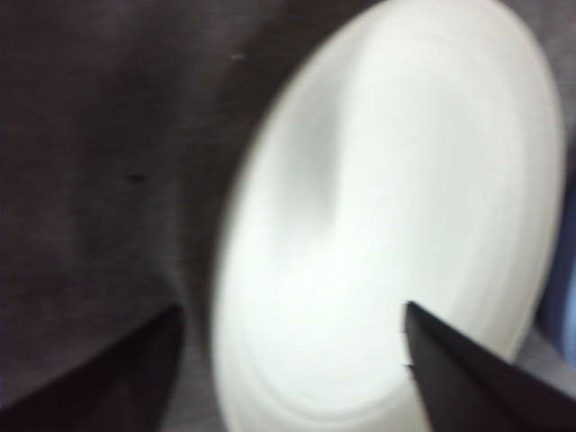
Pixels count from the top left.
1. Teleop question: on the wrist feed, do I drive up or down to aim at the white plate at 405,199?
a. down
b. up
b
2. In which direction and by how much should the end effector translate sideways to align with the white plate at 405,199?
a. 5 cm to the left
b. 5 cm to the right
b
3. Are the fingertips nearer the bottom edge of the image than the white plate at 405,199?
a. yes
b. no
a
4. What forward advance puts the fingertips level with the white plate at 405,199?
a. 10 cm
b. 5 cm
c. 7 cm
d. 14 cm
c
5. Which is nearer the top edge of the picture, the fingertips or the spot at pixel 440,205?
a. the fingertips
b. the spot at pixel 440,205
b
